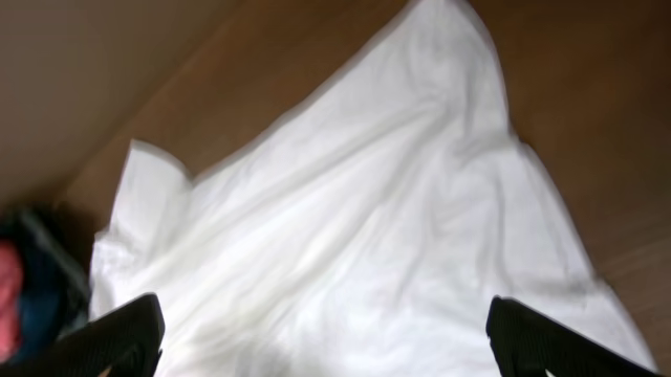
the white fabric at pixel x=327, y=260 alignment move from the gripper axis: left by 0.8 cm, then down by 18.2 cm
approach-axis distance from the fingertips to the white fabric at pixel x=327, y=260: 26.9 cm
